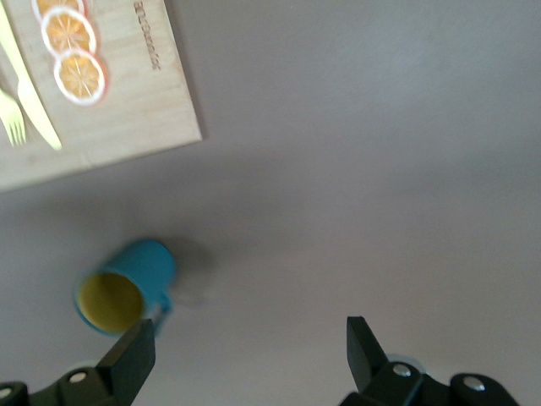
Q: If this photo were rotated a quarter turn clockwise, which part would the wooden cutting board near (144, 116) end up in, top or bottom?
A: Top.
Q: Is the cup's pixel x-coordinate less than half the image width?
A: Yes.
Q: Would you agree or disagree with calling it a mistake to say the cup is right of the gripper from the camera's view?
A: Agree.
